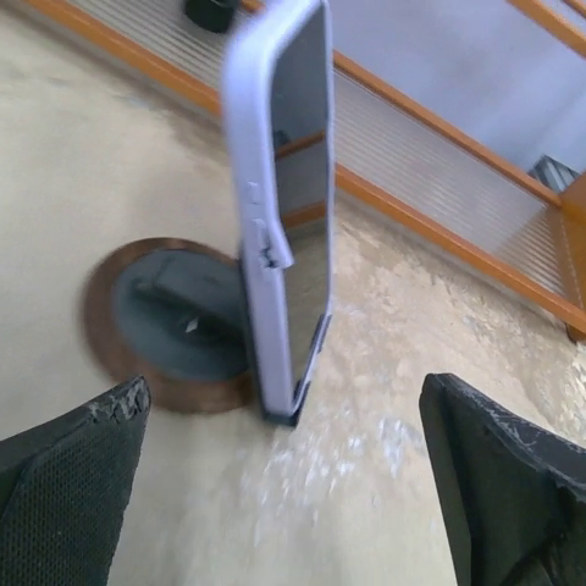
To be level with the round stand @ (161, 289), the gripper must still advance 0.075 meters.
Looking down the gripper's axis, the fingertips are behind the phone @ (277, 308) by 0.034 meters.
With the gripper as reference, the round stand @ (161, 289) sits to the left.
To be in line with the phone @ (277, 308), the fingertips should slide 0.007 meters to the left.
